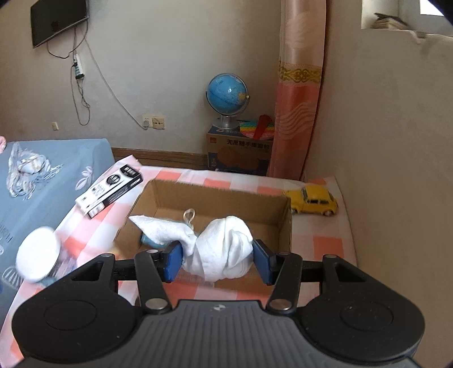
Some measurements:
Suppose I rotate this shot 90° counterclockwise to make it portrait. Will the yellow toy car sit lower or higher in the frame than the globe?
higher
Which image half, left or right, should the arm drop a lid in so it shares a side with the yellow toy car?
right
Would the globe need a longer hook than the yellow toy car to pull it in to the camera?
yes
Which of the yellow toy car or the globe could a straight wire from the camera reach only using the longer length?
the globe
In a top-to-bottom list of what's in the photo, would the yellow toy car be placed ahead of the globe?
no
